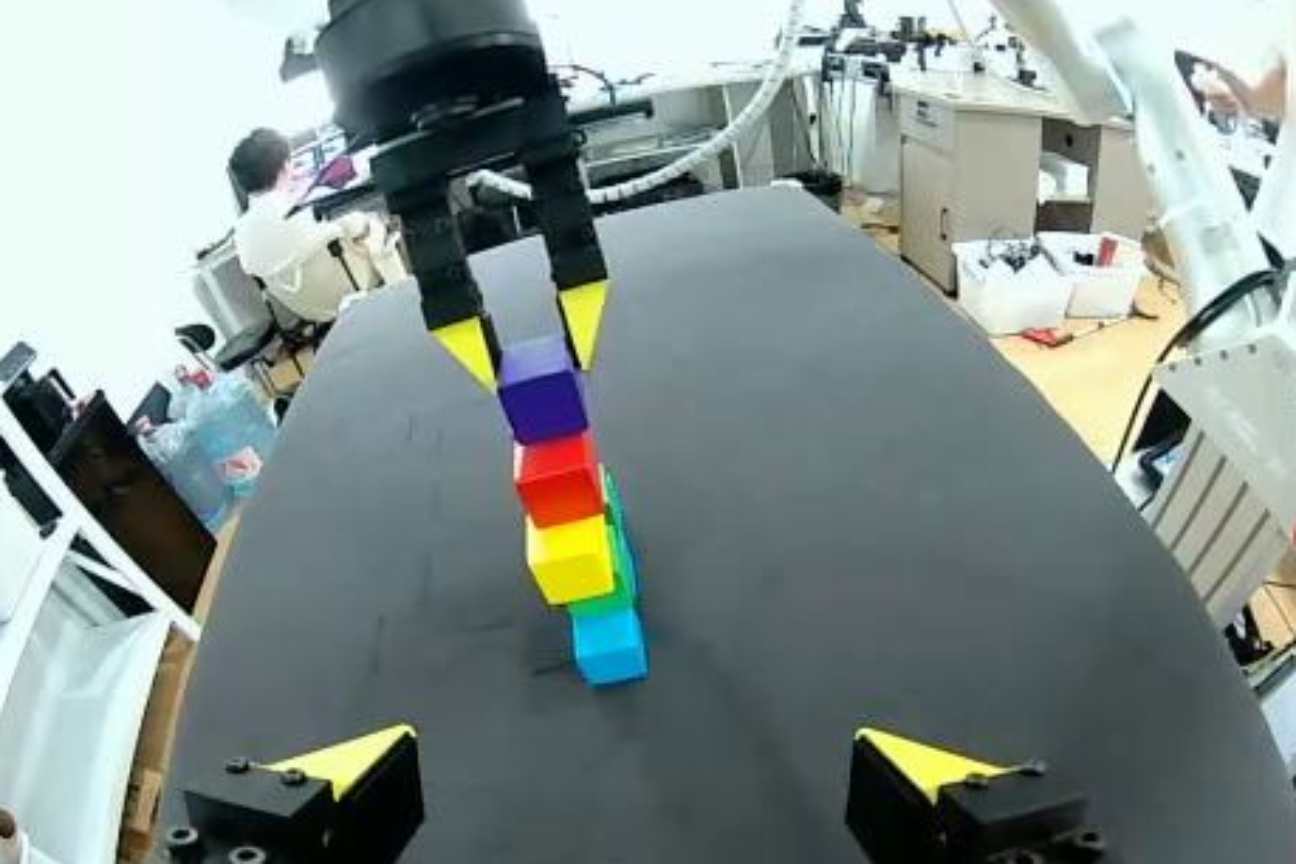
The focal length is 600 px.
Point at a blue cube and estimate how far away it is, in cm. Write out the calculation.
Location: (608, 636)
Endpoints: (574, 653), (641, 642)
Size in the image = √((641 − 574)² + (653 − 642)²) = 68 px
Real size ≈ 3.2 cm
Depth = focal length × real size ÷ size in the image = 600 × 3.2 ÷ 68 = 28.2 cm
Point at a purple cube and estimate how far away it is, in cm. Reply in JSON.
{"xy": [537, 379], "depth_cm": 22.4}
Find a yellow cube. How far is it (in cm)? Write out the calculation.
Location: (568, 557)
Endpoints: (530, 563), (611, 556)
Size in the image = √((611 − 530)² + (563 − 556)²) = 81 px
Real size ≈ 3.4 cm
Depth = focal length × real size ÷ size in the image = 600 × 3.4 ÷ 81 = 25.2 cm
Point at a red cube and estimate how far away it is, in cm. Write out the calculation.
Location: (557, 472)
Endpoints: (551, 441), (566, 522)
Size in the image = √((566 − 551)² + (522 − 441)²) = 82 px
Real size ≈ 3.4 cm
Depth = focal length × real size ÷ size in the image = 600 × 3.4 ÷ 82 = 24.9 cm
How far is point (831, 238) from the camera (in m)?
0.596
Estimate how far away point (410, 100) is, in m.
0.138
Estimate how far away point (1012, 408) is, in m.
0.372
